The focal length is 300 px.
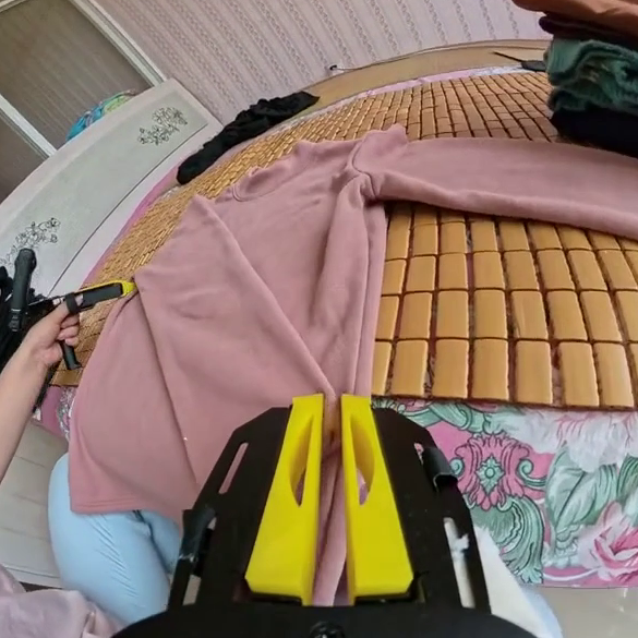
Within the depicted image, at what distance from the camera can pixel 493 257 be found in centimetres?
20.3

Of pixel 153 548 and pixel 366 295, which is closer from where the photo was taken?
pixel 366 295

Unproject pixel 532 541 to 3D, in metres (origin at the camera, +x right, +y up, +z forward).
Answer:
(0.110, -0.104, 0.101)

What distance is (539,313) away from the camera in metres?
0.16

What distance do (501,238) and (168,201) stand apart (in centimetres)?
114.5

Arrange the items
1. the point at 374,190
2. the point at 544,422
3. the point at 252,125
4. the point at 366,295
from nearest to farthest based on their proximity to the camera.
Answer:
the point at 544,422 < the point at 366,295 < the point at 374,190 < the point at 252,125

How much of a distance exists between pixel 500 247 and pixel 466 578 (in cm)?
22.3

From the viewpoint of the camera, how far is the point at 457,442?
14.2 centimetres

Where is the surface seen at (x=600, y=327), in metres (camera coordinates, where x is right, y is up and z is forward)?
(0.164, 0.006, 0.135)

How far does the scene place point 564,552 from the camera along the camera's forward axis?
0.296 ft

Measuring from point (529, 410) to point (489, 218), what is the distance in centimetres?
16.8

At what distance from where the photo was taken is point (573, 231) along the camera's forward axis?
186 millimetres

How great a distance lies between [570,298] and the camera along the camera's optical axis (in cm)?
15.6

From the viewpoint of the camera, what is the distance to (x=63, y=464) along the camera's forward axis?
372 mm

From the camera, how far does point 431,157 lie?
329mm

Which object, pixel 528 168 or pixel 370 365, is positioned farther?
pixel 528 168

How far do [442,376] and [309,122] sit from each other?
0.84 meters

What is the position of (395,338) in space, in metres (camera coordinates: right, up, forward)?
(0.050, -0.012, 0.197)

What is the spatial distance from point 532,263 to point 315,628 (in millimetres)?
233

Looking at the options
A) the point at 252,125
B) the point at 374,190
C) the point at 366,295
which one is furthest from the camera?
the point at 252,125

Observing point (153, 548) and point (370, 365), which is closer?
point (370, 365)

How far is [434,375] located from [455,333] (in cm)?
3.2

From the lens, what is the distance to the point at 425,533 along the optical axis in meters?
0.06
